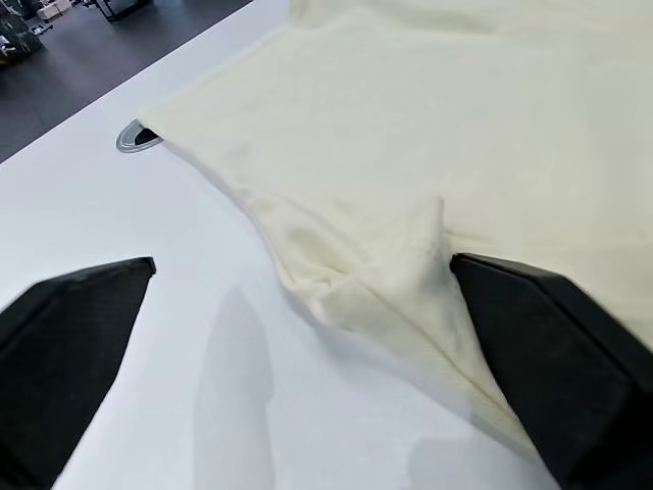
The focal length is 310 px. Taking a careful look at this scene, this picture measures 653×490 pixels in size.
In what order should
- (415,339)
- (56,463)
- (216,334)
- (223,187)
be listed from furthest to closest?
1. (223,187)
2. (216,334)
3. (415,339)
4. (56,463)

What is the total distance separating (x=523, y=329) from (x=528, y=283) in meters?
0.010

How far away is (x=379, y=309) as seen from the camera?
0.281 ft

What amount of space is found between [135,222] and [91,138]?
157 millimetres

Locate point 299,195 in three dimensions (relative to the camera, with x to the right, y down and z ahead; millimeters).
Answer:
(-15, -33, 158)

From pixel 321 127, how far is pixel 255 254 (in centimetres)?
9.6

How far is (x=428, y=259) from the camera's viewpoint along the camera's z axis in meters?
0.088

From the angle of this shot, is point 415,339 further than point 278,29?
No

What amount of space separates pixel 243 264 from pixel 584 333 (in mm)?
129

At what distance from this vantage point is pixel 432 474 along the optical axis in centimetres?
8.7

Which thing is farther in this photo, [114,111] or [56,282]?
[114,111]

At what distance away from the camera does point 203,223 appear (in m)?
0.174

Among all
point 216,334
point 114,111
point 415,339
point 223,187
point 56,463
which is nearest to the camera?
point 56,463

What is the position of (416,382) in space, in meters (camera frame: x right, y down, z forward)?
(0.027, 0.037, 0.094)

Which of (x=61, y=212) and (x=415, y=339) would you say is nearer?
(x=415, y=339)

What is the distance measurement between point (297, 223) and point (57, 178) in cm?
24.5

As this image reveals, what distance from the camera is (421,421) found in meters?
0.096

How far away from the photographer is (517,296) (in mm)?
68

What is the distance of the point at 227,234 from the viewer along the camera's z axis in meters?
0.163

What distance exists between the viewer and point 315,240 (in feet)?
0.395

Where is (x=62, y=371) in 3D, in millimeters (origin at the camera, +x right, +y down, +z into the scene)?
(-54, 23, 63)

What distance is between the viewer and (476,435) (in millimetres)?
89

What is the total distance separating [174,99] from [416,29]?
0.213 meters
